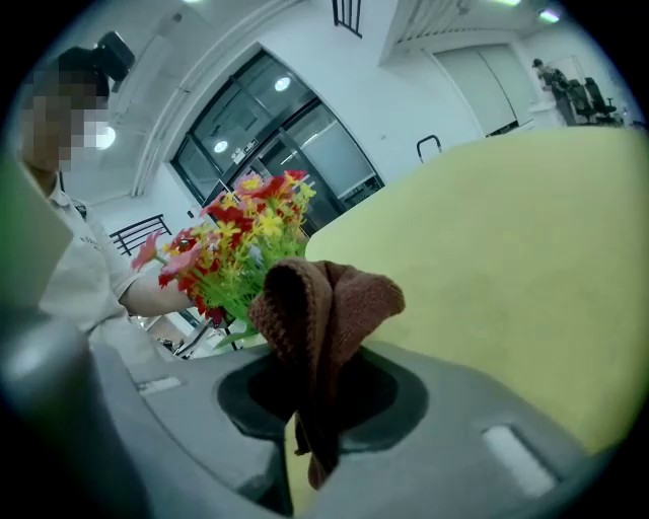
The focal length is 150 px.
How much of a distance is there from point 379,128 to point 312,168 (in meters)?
1.38

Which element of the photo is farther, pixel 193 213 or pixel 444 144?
pixel 193 213

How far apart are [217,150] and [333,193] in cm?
288.1

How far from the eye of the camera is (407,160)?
2172 millimetres

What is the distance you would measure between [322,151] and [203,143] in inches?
115.64

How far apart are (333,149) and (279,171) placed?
1.13 m

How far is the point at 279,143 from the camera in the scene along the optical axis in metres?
2.45

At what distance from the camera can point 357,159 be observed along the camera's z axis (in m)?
2.54

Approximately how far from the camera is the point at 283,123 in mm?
2217

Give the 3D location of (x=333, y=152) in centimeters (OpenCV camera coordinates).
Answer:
(12.6, -204.7, 253.4)

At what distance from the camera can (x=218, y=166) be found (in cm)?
278.3

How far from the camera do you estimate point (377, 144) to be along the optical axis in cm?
212.7

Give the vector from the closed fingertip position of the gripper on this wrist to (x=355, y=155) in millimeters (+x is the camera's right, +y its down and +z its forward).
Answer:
(549, -2027, 2403)

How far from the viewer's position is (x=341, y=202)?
9.776 feet

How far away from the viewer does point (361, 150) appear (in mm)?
2363

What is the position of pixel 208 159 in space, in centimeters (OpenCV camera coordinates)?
(-274.9, -236.6, 265.2)

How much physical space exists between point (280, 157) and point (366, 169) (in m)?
1.68

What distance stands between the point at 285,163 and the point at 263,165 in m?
0.47

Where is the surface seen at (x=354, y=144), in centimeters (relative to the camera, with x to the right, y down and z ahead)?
(51.5, -215.1, 240.1)

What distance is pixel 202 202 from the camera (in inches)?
120.18

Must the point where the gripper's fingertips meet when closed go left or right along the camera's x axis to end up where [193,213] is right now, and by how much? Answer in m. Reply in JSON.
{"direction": "left", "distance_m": 3.123}

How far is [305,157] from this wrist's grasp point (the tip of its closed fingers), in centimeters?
318.3
